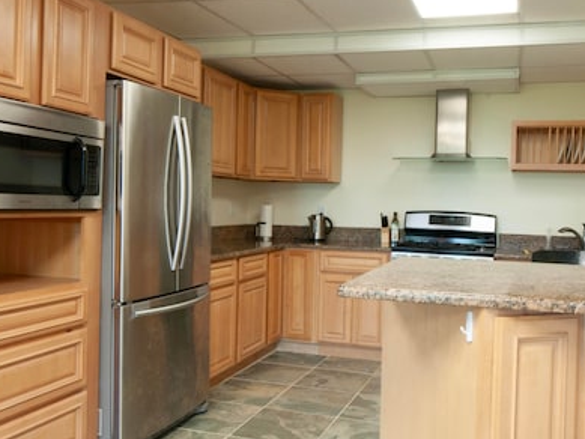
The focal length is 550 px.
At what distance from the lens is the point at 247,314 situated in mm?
4041

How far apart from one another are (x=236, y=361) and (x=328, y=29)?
233cm

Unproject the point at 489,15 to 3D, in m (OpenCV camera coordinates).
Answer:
(1.14, -1.18, 3.07)

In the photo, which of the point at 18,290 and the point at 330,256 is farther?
the point at 330,256

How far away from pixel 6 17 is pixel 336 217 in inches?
132

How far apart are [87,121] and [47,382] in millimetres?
1105

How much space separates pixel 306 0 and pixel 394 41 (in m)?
0.76

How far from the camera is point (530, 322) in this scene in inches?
58.6

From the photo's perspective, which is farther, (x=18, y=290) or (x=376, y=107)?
(x=376, y=107)

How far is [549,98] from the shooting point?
4339mm

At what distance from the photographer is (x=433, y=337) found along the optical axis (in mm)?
1644

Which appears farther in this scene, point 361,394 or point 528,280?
point 361,394

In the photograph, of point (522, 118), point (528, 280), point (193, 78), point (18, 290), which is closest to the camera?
point (528, 280)

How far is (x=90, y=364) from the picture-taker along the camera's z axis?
259 centimetres

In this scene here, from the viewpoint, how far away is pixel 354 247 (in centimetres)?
453

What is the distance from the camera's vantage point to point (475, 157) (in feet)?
14.7

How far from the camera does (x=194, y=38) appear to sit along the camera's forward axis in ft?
12.7

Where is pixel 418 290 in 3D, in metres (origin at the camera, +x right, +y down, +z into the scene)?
(0.35, 0.20, 1.50)

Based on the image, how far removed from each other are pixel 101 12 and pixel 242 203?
258cm

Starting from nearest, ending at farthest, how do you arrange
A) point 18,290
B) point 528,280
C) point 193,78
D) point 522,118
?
point 528,280 < point 18,290 < point 193,78 < point 522,118

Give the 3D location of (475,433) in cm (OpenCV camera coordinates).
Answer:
(51, 60, 152)

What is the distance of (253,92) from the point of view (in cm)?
457

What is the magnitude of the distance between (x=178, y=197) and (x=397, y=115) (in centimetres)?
259
